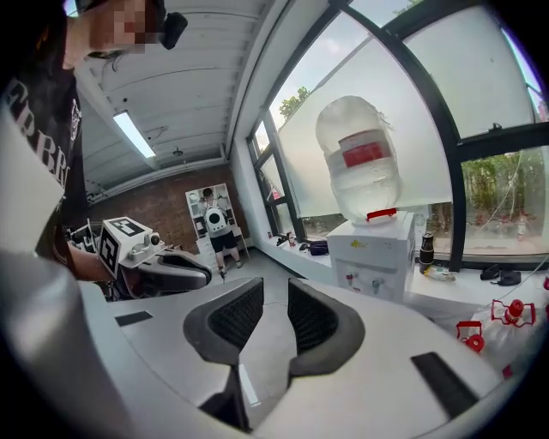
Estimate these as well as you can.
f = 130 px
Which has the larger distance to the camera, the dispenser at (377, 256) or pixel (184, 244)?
pixel (184, 244)
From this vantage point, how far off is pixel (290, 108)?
1.36 metres
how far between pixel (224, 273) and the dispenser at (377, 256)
2.63 metres
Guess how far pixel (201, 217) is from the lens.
2.95 metres
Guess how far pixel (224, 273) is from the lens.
2.36 metres
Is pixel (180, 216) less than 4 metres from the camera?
yes
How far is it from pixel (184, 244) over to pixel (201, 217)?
0.87 metres
